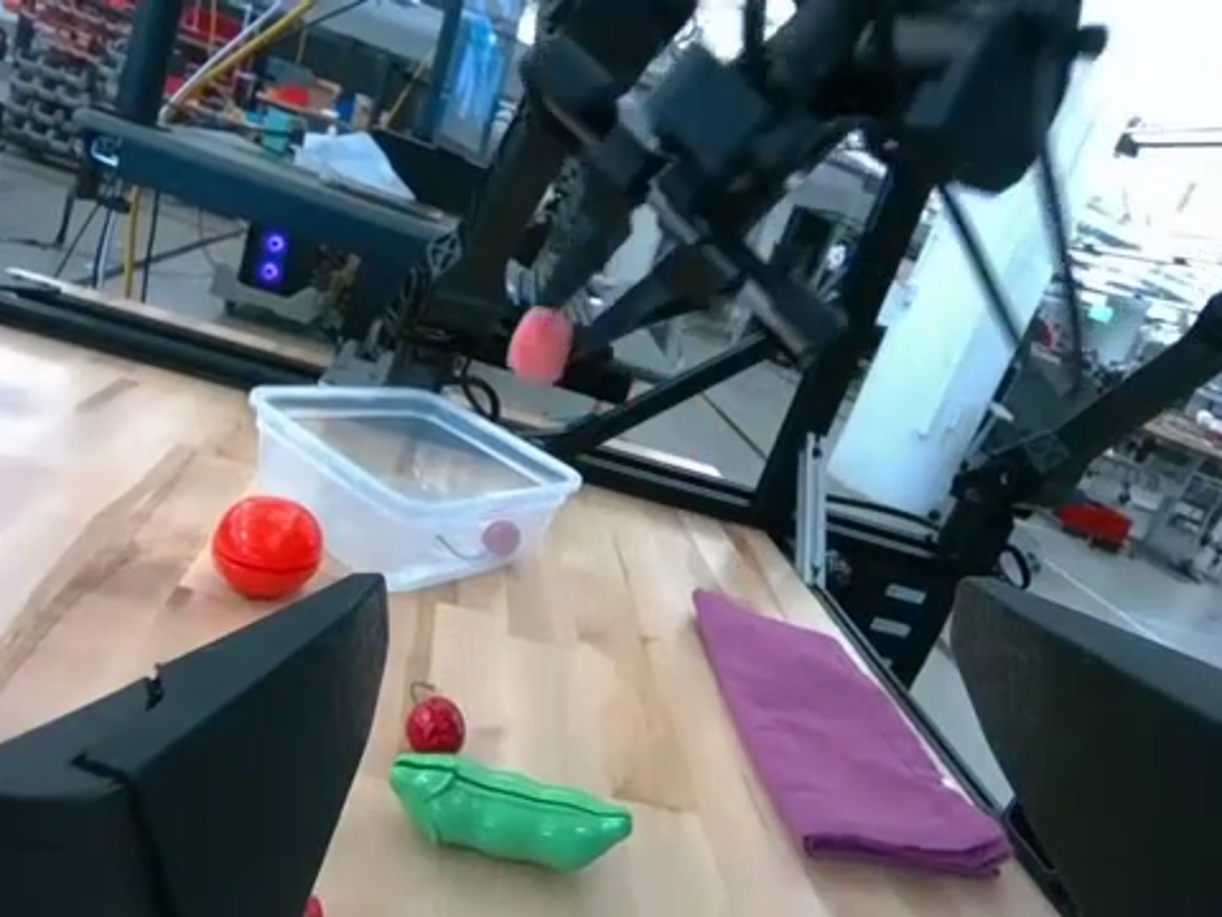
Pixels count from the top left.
1. Suppose a straight sweep across the picture passes the green pod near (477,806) and then the red ball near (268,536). Does it end on the left or right side?
left
2. Quick one: tapping the green pod to move it nearer the red ball. right or left side, as seen in the image?
right
3. Which is safer from a crop that removes the bottom part of the photo, the red ball or the green pod?
the red ball
